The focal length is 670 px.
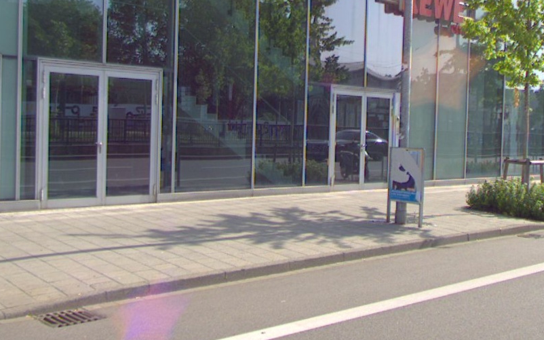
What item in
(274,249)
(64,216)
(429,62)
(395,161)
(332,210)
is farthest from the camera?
(429,62)

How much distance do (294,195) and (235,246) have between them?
5494mm

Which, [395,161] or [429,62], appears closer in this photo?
[395,161]

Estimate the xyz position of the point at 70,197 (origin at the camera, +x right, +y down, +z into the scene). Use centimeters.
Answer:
(-398, 51, 1312)

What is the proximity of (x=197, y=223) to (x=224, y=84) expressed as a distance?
2944cm

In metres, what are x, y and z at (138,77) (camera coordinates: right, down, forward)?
(-2.48, -1.64, 12.31)

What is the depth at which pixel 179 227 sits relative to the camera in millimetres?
9887

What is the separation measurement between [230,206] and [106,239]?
3732 mm

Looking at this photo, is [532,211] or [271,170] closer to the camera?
[532,211]

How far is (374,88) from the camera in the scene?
54.0 ft

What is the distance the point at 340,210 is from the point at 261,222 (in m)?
2.17

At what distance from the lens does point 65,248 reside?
813 centimetres

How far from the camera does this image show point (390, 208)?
12936 mm

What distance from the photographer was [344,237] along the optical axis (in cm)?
970

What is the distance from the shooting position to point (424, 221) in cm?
1134

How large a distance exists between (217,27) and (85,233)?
30.7m

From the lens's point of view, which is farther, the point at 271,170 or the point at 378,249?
the point at 271,170

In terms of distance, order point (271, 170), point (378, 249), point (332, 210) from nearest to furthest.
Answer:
point (378, 249), point (332, 210), point (271, 170)

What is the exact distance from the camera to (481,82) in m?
26.1

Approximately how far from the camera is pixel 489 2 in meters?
14.1

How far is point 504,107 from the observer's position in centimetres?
2057

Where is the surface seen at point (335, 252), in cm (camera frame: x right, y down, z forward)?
(81, 102, 878)

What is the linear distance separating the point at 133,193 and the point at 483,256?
760cm
